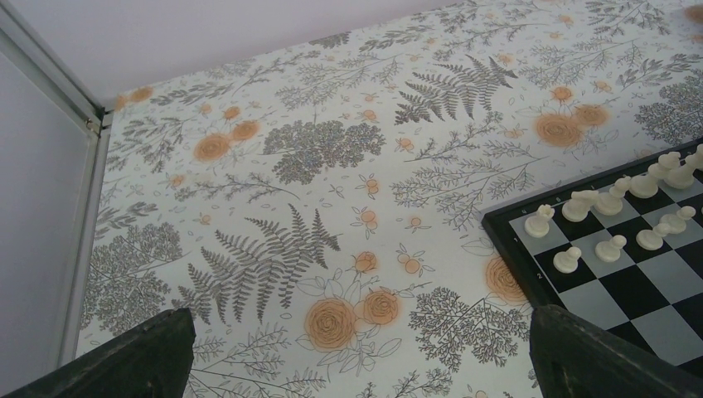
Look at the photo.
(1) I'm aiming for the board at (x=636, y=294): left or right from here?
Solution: right
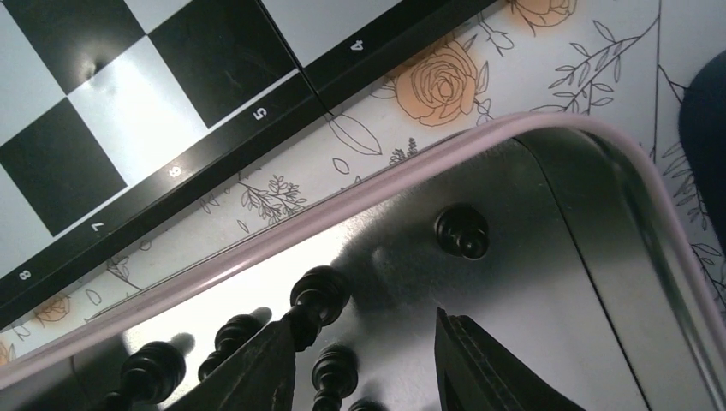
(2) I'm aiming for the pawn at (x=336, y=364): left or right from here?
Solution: left
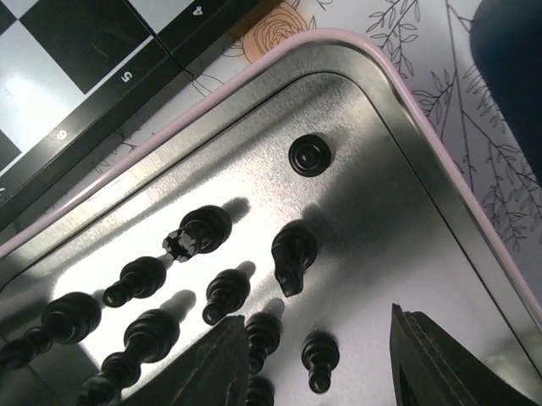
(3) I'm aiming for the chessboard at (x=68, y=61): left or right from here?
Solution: left
